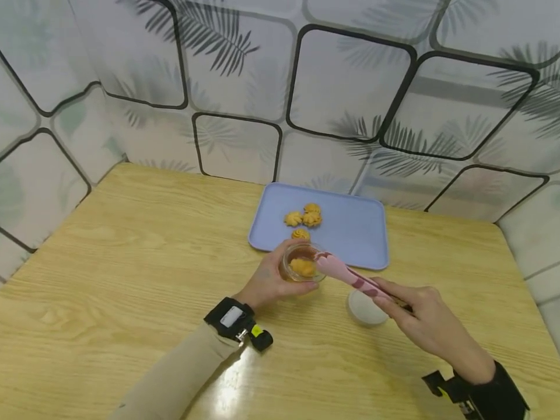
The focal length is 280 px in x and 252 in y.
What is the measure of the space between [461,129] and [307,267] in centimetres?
40.2

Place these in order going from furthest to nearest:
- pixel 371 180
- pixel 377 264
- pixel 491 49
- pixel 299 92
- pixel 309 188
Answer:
pixel 309 188
pixel 371 180
pixel 377 264
pixel 299 92
pixel 491 49

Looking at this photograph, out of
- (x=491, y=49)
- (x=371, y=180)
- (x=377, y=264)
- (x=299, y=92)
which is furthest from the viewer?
(x=371, y=180)

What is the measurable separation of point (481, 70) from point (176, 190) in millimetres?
650

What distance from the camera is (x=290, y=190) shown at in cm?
70.6

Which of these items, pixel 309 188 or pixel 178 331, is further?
pixel 309 188

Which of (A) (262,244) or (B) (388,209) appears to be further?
(B) (388,209)

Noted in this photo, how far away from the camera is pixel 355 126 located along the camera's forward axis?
54.5 centimetres

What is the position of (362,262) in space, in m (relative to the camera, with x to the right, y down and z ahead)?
(0.176, 0.125, 0.594)

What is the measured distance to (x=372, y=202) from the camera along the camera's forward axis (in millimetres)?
695

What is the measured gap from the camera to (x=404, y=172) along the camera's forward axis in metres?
0.610

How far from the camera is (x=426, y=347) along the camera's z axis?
13.22 inches

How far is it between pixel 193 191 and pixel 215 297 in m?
0.299

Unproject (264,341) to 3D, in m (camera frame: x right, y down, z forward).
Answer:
(-0.024, 0.233, 0.449)

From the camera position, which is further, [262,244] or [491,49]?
[262,244]

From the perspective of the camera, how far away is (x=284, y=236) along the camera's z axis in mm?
609

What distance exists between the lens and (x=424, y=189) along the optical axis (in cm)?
64.2

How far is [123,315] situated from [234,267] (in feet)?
0.660

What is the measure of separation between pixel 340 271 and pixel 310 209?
276mm

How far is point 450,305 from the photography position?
0.534 metres

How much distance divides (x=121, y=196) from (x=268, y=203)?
13.18 inches

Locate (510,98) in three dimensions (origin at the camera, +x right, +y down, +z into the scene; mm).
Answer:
(383, -205, 448)

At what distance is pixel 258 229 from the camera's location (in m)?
0.608
